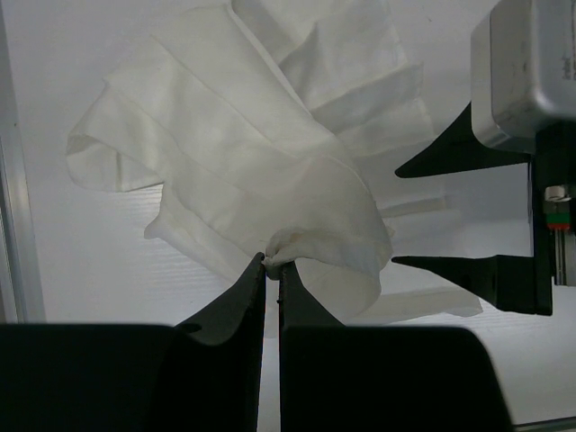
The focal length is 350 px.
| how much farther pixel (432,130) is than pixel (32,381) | 302 mm |
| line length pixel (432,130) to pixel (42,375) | 355 mm |
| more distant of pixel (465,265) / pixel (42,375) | pixel (465,265) |
